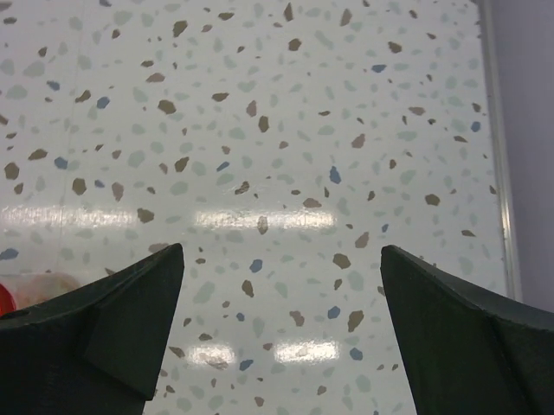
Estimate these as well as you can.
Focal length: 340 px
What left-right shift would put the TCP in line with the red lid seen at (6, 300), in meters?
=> left by 0.197 m
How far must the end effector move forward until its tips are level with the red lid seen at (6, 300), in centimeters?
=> 2.3 cm
